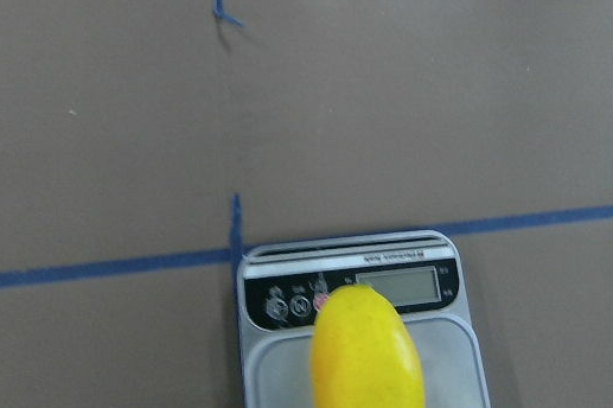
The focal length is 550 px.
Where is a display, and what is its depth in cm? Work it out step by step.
Position in the image: (412, 286)
Endpoints: (396, 270), (399, 305)
Size in the image = sqrt((399 - 396)^2 + (305 - 270)^2) = 35 px
Actual size: about 2.2 cm
Distance = focal length * actual size / size in the image = 550 * 2.2 / 35 = 34.6 cm
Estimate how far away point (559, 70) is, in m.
0.45
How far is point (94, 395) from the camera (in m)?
0.34
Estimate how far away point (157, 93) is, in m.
0.39
